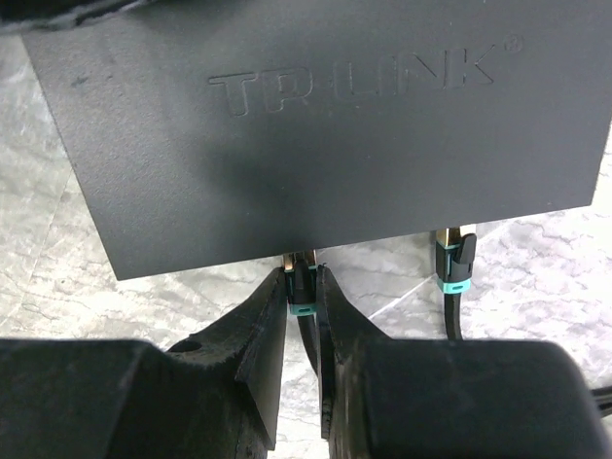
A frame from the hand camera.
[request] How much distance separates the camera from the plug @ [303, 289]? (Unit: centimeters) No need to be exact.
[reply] Depth: 14 cm.
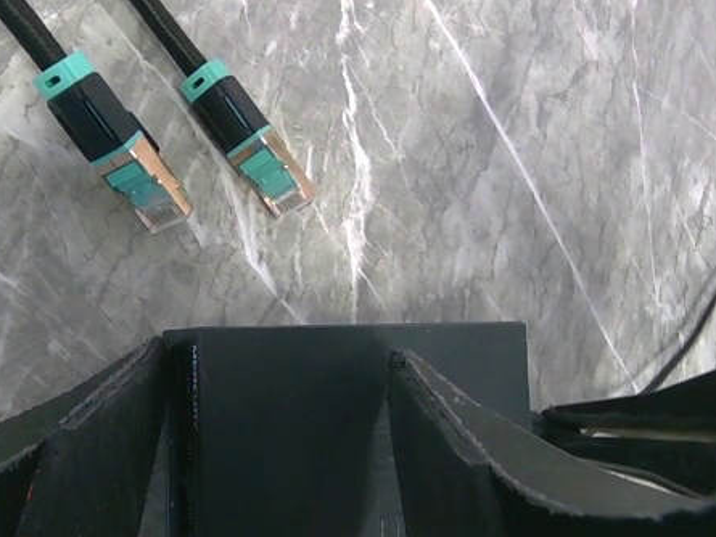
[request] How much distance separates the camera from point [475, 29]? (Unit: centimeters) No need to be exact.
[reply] Depth: 22 cm.
